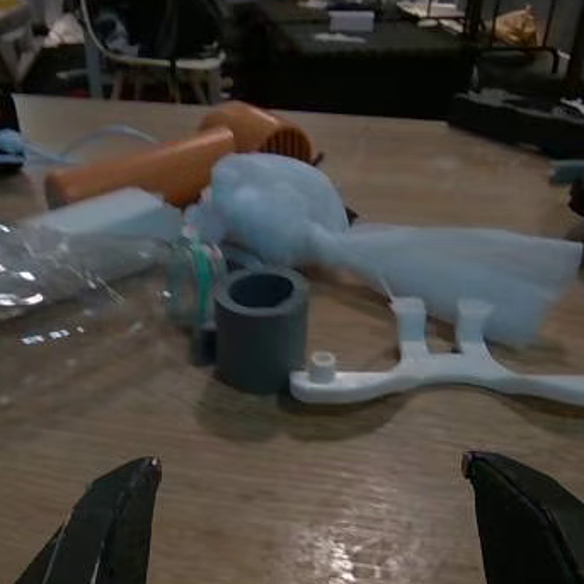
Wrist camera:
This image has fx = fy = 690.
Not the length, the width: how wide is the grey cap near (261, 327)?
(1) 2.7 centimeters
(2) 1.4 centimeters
1
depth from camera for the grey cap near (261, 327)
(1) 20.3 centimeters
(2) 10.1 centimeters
1
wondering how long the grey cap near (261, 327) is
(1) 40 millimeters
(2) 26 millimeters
1
